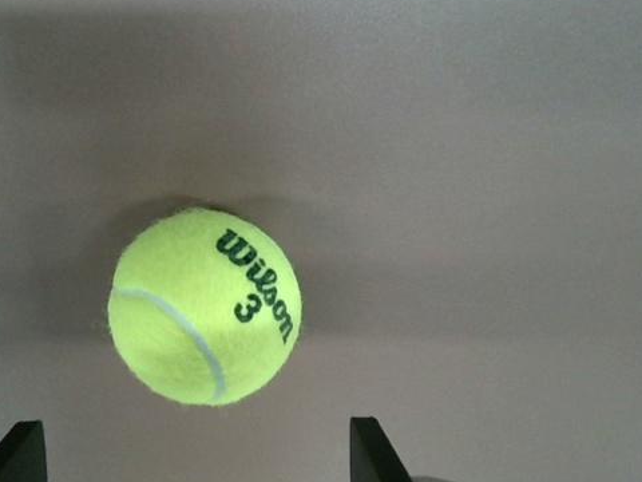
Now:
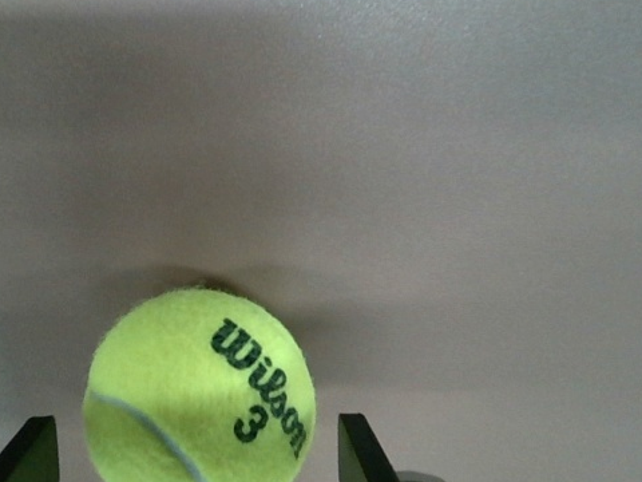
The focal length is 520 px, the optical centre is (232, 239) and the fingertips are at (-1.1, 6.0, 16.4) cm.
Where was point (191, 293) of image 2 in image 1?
[199, 210]
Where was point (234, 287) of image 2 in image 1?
[236, 212]
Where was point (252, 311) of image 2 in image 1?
[250, 226]
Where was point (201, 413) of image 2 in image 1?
[208, 298]
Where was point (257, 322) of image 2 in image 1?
[254, 234]
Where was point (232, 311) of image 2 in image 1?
[233, 224]
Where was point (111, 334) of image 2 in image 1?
[132, 244]
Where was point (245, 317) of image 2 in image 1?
[244, 229]
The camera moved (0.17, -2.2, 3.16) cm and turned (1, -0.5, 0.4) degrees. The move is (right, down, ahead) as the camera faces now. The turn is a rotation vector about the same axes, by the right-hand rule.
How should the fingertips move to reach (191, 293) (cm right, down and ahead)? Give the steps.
Same point in image 1: (199, 210)
Lens distortion: small
Corrected for the turn = (199, 210) rotated by (-1, 0.5, -0.4) degrees = (203, 219)
Shift in y = 219 - 293 = -74 px
Pixels from centre = 219 - 239 = -20 px
Depth = (focal length * move down - pixels from centre * move ahead) / shift = (520 * (-2.2) - (-20) * 3.16) / (-74) = (-1144 - (-63.2)) / (-74) = -1080.8 / (-74) = 14.6 cm
Right of the camera = (x - centre x) * depth / focal length = (191 - 232) * 14.6 / 520 = -1.2 cm
Down from the camera = (y - centre y) * depth / focal length = (293 - 239) * 14.6 / 520 = 1.5 cm
From the fingertips = (right, down, depth) - fingertips = (-1.2, 1.5, 14.6) - (-1.1, 6.0, 16.4) = (-0.1, -4.5, -1.8) cm
Is that point where the fingertips would close? no
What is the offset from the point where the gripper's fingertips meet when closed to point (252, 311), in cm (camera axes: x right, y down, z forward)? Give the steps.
Same point in image 1: (250, 226)
Lens distortion: small
Corrected for the turn = (250, 226) rotated by (-1, 0.5, -0.4) degrees = (254, 235)
Shift in y = 235 - 311 = -76 px
Pixels from centre = 235 - 239 = -4 px
Depth = (focal length * move down - pixels from centre * move ahead) / shift = (520 * (-2.2) - (-4) * 3.16) / (-76) = (-1144 - (-12.64)) / (-76) = -1131.36 / (-76) = 14.9 cm
Right of the camera = (x - centre x) * depth / focal length = (252 - 232) * 14.9 / 520 = 0.6 cm
Down from the camera = (y - centre y) * depth / focal length = (311 - 239) * 14.9 / 520 = 2.1 cm
From the fingertips = (right, down, depth) - fingertips = (0.6, 2.1, 14.9) - (-1.1, 6.0, 16.4) = (1.7, -3.9, -1.5) cm
Is that point where the fingertips would close? no
